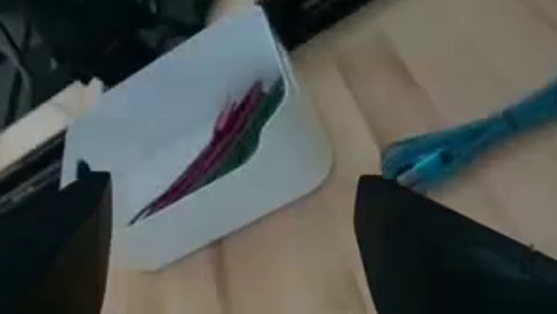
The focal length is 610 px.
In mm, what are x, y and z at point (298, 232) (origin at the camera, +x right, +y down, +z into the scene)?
(12, 50, 424)

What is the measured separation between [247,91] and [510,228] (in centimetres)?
23.4

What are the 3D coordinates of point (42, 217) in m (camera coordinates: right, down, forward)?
(-0.033, 0.008, 0.082)

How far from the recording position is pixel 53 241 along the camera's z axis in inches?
2.91

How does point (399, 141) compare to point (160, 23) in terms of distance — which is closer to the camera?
point (399, 141)

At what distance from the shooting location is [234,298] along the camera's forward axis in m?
0.42

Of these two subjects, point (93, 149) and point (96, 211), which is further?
point (93, 149)

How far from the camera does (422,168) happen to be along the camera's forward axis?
0.39 m

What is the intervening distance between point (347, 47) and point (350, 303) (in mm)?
224

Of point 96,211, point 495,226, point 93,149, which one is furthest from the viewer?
point 93,149

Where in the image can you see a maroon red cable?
(215, 141)

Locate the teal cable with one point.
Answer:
(535,111)

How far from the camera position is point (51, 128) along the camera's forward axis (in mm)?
676

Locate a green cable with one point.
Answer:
(260, 111)

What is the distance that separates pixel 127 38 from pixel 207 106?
0.10m

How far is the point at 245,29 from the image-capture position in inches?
18.74

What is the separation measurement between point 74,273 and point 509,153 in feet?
1.13

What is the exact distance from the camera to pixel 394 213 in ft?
0.31

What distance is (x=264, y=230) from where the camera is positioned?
441 mm

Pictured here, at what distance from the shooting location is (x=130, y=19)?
51.4 centimetres
